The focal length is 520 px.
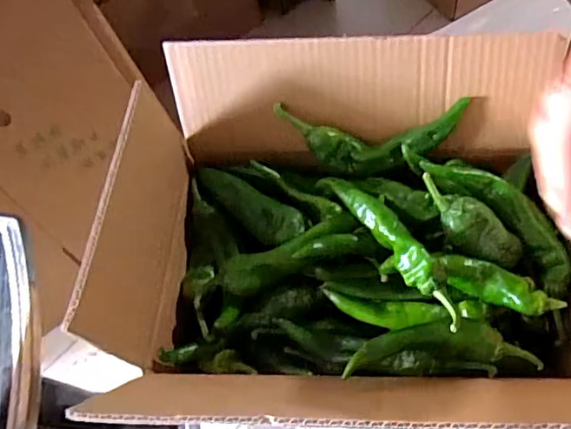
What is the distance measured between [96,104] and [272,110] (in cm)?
31.5

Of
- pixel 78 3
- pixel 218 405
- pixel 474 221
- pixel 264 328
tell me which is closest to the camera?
pixel 218 405

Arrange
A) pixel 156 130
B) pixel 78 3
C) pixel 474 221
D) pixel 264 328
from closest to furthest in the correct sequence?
1. pixel 474 221
2. pixel 264 328
3. pixel 156 130
4. pixel 78 3

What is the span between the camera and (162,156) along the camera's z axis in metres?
0.437

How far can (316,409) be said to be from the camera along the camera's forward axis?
25.8 centimetres

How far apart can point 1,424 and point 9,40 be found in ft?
1.293

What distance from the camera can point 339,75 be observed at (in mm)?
381

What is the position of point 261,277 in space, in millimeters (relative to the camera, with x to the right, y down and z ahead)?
(-16, 44, 365)

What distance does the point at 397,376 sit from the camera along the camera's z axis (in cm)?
32.6

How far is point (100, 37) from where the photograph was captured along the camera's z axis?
2.017 ft

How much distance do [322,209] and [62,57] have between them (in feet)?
1.239

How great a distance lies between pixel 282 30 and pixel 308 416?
0.891 metres

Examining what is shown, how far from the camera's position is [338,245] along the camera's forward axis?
0.337 meters

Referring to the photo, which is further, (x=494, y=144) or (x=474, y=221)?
(x=494, y=144)

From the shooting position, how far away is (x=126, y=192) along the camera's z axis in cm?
42.2

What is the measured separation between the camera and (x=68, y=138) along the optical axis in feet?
2.093

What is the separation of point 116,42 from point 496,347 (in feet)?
1.751

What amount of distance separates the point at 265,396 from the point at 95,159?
1.493ft

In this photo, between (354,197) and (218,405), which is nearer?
(218,405)

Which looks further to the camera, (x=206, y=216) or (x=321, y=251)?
(x=206, y=216)

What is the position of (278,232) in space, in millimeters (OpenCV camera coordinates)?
(-4, 13, 378)

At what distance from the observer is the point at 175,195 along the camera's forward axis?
1.430ft

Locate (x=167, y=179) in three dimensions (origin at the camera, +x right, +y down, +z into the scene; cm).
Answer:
(-9.4, -2.8, 43.6)
